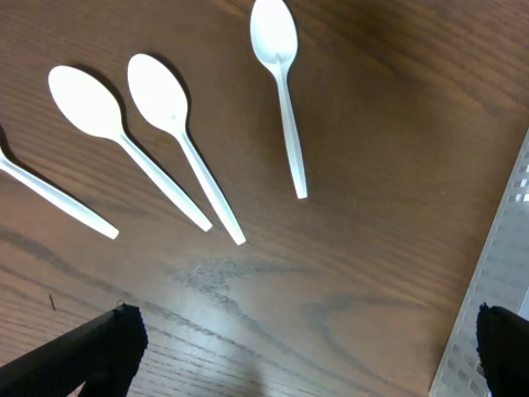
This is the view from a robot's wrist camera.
Robot: what's my move to the white spoon at (273, 31) in my own frame, on all axes? A rough figure will do. Reply in plain English. Answer: I'd say 3 centimetres left, 7 centimetres up and 25 centimetres forward.
